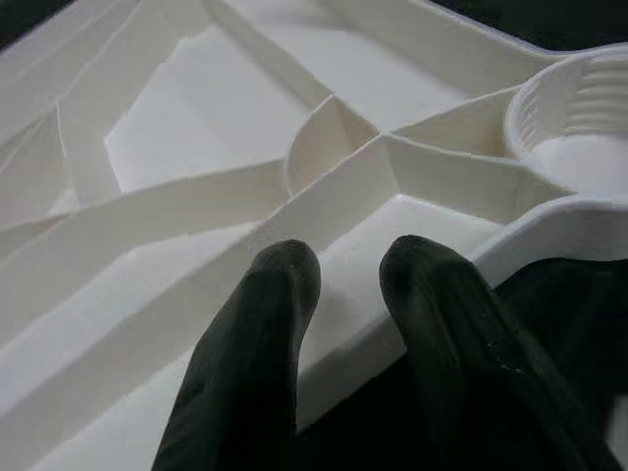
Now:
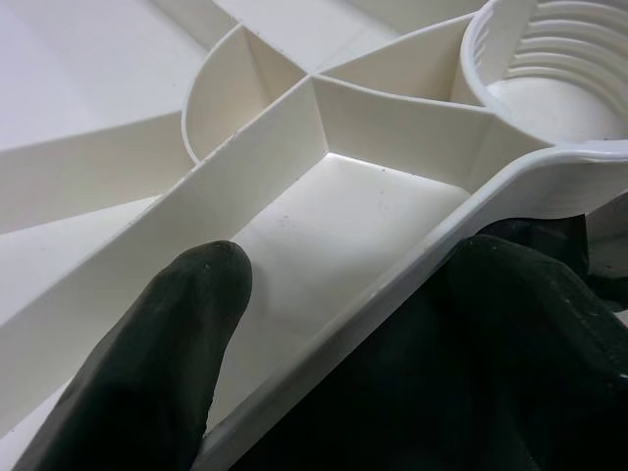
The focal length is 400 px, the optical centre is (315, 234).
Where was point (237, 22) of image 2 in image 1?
[331, 92]
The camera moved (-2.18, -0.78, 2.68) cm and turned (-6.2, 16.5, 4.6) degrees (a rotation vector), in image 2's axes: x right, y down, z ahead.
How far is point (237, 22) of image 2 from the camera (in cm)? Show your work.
In image 1: (331, 92)
Lens distortion: small
Without the rotation = (331, 92) rotated by (6.2, -16.5, -4.6) degrees = (197, 39)
Disparity in x = 197 - 237 = -40 px
Pixels from centre = 197 - 315 = -118 px
Depth = (focal length * move right - pixels from centre * move ahead) / disparity = (400 * (-2.18) - (-118) * 2.68) / (-40) = (-872 - (-316.24)) / (-40) = -555.76 / (-40) = 13.9 cm
